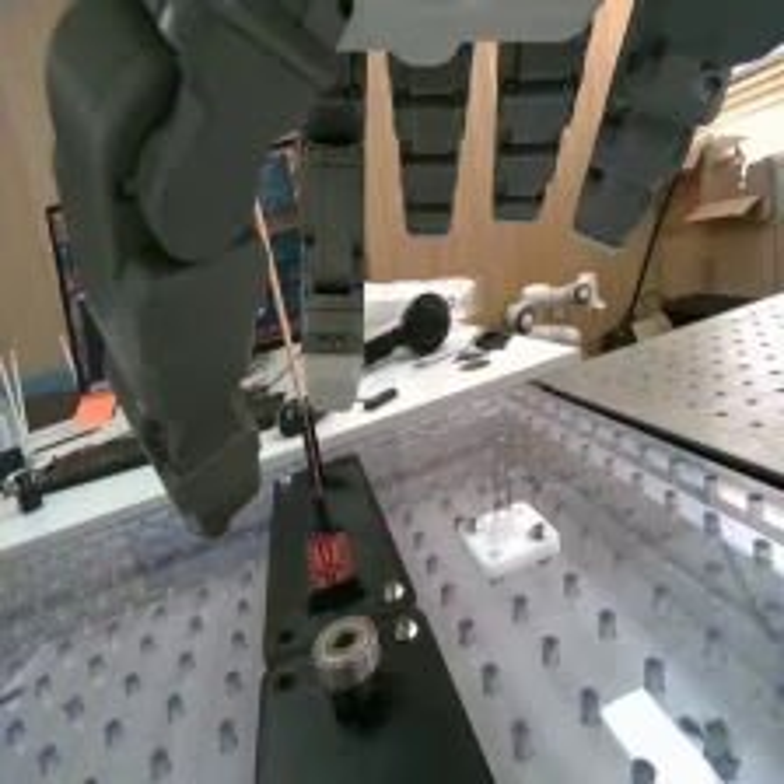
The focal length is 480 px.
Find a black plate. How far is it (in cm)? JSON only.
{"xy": [397, 708], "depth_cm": 16.0}
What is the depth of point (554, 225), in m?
2.796
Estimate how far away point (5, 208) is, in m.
2.261
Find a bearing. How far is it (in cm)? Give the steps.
Position in the image: (348, 652)
Edge pixels: (313, 654), (379, 654)
Span in the image = 379 - 313 = 66 px
Physical span ≈ 2.3 cm
Distance from the camera = focal length · physical span / span in the image = 480 · 2.3 / 66 = 16.7 cm
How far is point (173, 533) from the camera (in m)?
0.355
